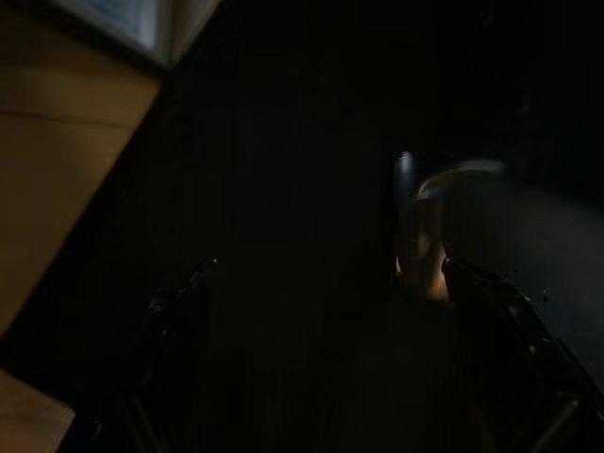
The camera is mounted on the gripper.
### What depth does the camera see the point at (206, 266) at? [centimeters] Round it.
About 11 centimeters.

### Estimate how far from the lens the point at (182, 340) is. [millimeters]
The camera is 84 millimeters from the point at (182, 340).

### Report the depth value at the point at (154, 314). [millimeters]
Depth: 82 millimeters.

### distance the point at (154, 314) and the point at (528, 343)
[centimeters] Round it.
Roughly 8 centimeters.

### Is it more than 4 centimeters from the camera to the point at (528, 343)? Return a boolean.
True

